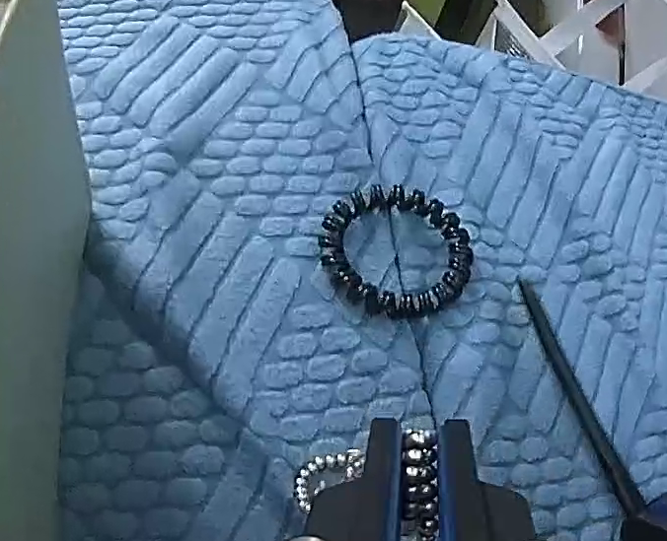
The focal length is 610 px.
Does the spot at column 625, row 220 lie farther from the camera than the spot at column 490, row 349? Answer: Yes.
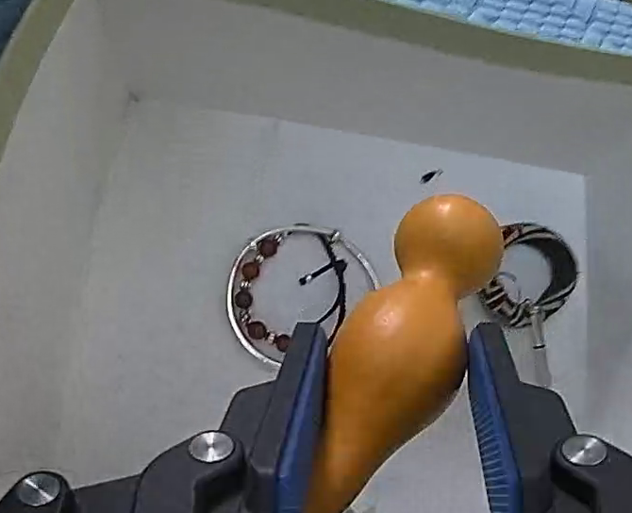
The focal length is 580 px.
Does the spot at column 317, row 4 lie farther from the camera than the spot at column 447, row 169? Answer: No.
